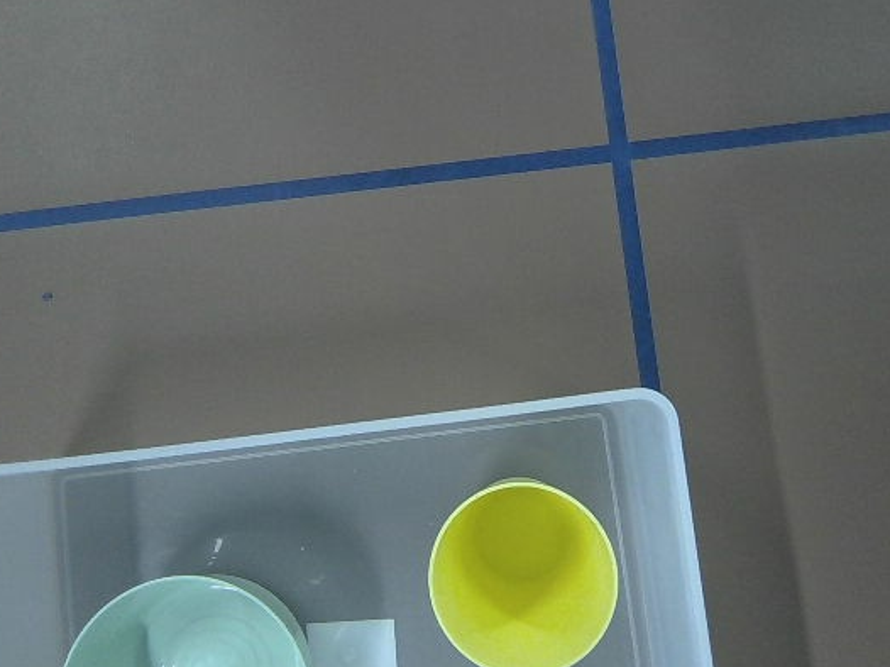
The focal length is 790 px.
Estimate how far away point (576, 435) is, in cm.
40.9
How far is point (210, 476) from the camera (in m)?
0.41
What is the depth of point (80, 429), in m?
0.42
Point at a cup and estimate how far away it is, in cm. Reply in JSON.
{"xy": [523, 574], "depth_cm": 39.7}
